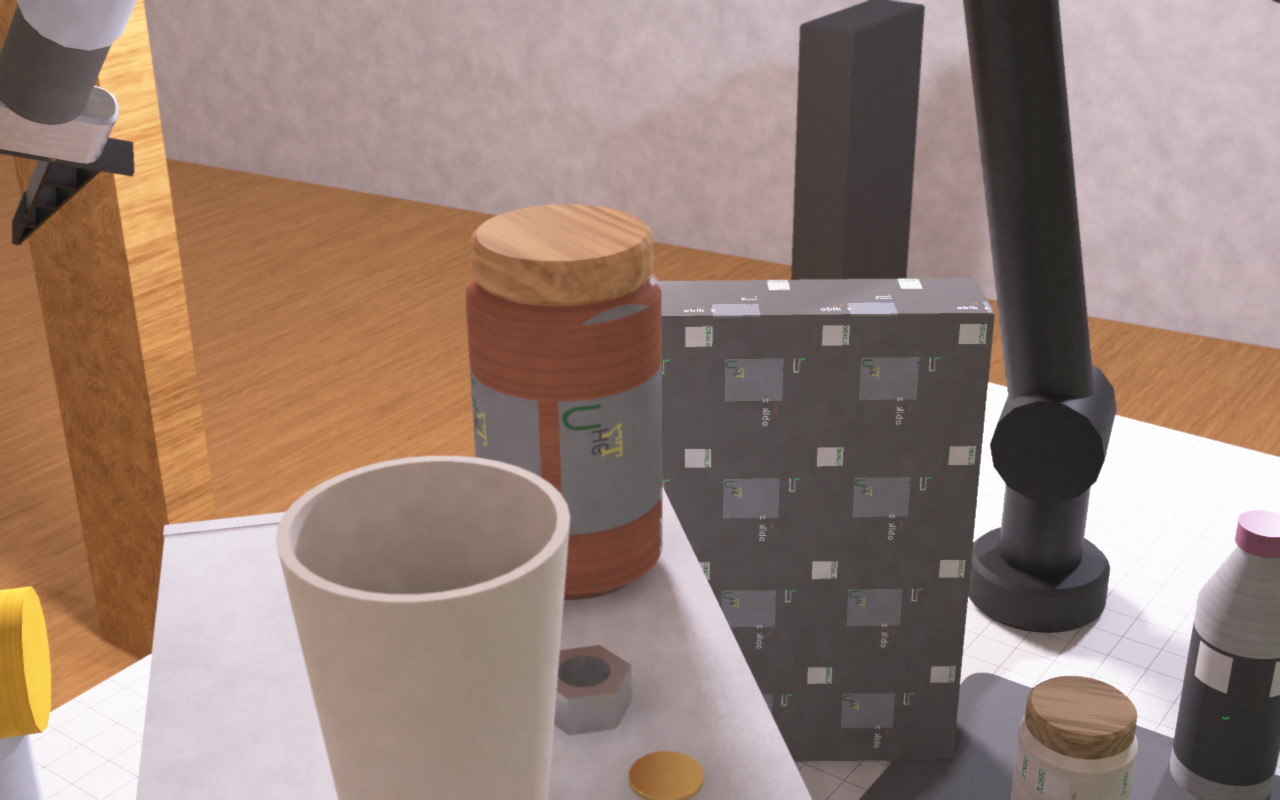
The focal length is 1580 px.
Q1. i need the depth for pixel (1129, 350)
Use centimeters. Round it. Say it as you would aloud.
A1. three hundred fifty-eight centimetres

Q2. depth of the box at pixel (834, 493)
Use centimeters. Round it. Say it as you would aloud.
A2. eighty-seven centimetres

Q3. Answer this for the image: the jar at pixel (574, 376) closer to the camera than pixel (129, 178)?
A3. yes

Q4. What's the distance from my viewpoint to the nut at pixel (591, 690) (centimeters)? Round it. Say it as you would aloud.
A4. forty-eight centimetres

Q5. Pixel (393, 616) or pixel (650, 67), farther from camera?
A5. pixel (650, 67)

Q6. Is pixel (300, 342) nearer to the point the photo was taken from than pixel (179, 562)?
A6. no

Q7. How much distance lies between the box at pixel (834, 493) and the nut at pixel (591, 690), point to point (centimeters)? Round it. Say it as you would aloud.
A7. forty-two centimetres

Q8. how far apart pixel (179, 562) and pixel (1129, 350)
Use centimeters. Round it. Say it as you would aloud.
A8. three hundred twenty-seven centimetres

